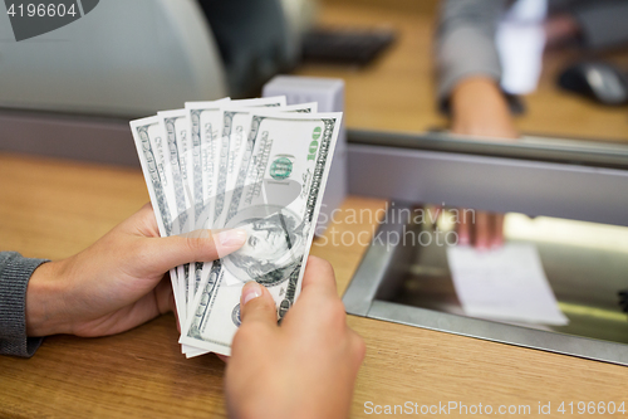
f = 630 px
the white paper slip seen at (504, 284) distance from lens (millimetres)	467
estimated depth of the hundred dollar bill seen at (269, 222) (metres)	0.379
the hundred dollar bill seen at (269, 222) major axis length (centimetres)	15.6
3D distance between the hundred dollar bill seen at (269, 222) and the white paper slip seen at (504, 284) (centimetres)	19.5
